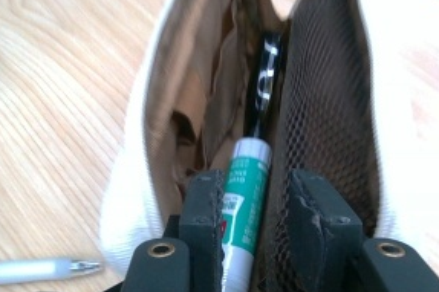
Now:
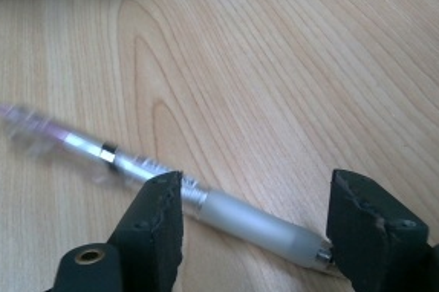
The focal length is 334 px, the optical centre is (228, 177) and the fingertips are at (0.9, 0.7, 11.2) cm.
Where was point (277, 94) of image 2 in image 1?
[45, 171]
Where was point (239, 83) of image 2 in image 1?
[15, 171]
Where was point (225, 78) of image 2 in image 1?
[3, 170]
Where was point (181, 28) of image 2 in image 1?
out of view
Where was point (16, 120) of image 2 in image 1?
out of view
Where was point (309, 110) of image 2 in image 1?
[69, 178]
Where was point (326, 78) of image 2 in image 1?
[81, 149]
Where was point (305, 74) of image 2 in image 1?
[65, 149]
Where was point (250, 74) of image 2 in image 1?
[22, 161]
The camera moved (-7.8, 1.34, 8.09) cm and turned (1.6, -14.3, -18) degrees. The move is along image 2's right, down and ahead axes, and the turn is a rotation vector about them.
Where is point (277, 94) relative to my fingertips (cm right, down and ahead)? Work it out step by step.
Match in image 1: (45, 171)
Lens distortion: small
With the camera's turn undone = (45, 171) rotated by (-1.6, 14.3, 18) degrees = (149, 142)
Disparity in x = 149 - 277 = -128 px
Pixels from centre = 149 - 228 = -79 px
Depth = (focal length * move right - pixels from centre * move ahead) / disparity = (334 * (-7.8) - (-79) * 8.09) / (-128) = (-2605.2 - (-639.11)) / (-128) = -1966.09 / (-128) = 15.4 cm
Right of the camera = (x - centre x) * depth / focal length = (277 - 228) * 15.4 / 334 = 2.3 cm
Down from the camera = (y - centre y) * depth / focal length = (94 - 177) * 15.4 / 334 = -3.8 cm
Offset = (right, down, depth) - fingertips = (2.3, -3.8, 15.4) - (0.9, 0.7, 11.2) = (1.4, -4.5, 4.2) cm
If I closed now, would that point be between the fingertips? no
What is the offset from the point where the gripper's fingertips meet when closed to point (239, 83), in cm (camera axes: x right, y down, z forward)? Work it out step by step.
Match in image 1: (15, 171)
Lens distortion: small
With the camera's turn undone = (15, 171) rotated by (-1.6, 14.3, 18) degrees = (126, 134)
Disparity in x = 126 - 239 = -113 px
Pixels from centre = 126 - 228 = -102 px
Depth = (focal length * move right - pixels from centre * move ahead) / disparity = (334 * (-7.8) - (-102) * 8.09) / (-113) = (-2605.2 - (-825.18)) / (-113) = -1780.02 / (-113) = 15.8 cm
Right of the camera = (x - centre x) * depth / focal length = (239 - 228) * 15.8 / 334 = 0.5 cm
Down from the camera = (y - centre y) * depth / focal length = (83 - 177) * 15.8 / 334 = -4.4 cm
Offset = (right, down, depth) - fingertips = (0.5, -4.4, 15.8) - (0.9, 0.7, 11.2) = (-0.4, -5.1, 4.6) cm
If I closed now, would that point be between the fingertips? no
